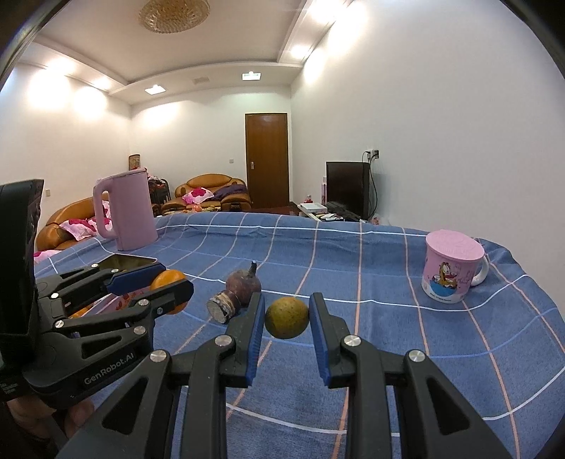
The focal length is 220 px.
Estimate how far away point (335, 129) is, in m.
2.141
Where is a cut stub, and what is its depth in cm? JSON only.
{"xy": [222, 308], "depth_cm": 24.3}
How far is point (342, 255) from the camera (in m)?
0.394
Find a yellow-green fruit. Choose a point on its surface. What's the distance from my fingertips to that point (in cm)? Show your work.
Where the fingertips would meet: at (286, 302), depth ≈ 12.9 cm
Yellow-green fruit: at (287, 317), depth ≈ 11.3 cm
Ahead = object depth - fingertip depth = 11.3 - 12.9 = -1.6 cm
Right of the fingertips ≈ 0.0 cm
Down from the fingertips ≈ 0.4 cm
Distance = √(ahead² + right² + down²) = √((-1.6)² + 0.0² + 0.4²) = 1.6 cm
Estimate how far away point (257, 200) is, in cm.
453.7
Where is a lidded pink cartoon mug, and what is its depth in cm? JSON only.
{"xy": [451, 270], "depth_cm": 23.1}
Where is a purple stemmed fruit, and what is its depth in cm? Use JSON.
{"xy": [244, 282], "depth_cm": 27.3}
